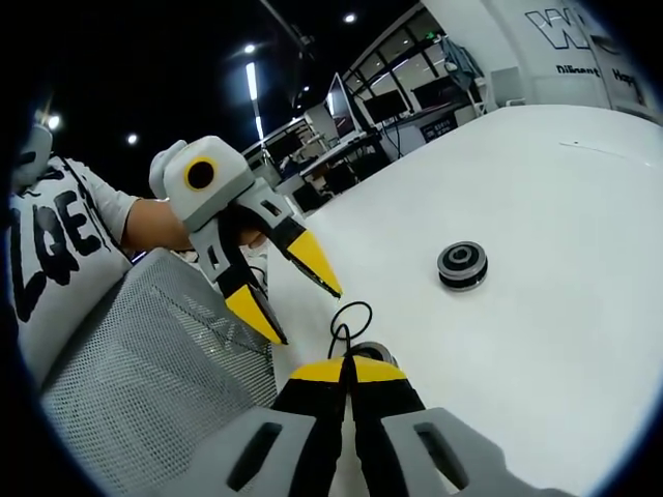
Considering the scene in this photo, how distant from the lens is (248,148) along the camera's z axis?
13.890ft

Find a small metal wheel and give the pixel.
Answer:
(370,355)

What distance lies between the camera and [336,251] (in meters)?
0.33

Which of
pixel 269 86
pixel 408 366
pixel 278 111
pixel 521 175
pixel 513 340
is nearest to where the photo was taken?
pixel 513 340

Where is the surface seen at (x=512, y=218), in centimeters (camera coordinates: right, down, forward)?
(17.7, -3.7, 17.5)

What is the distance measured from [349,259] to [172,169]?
229 mm

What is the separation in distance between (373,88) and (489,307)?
4.70m

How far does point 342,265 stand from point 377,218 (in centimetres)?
10.7

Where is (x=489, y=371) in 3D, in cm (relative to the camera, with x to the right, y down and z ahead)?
(8.7, 6.9, 9.4)

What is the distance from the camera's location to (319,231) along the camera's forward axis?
0.44 m

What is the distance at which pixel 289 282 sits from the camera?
32.8cm

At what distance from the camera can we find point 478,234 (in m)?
0.19

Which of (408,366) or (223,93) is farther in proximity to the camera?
(223,93)

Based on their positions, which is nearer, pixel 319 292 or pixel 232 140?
pixel 319 292

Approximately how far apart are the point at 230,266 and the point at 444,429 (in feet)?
0.52

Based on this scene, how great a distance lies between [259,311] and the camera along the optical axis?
0.13 m

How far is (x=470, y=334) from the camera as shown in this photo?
121 millimetres

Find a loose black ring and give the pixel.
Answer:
(352,316)

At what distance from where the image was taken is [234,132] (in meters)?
3.66
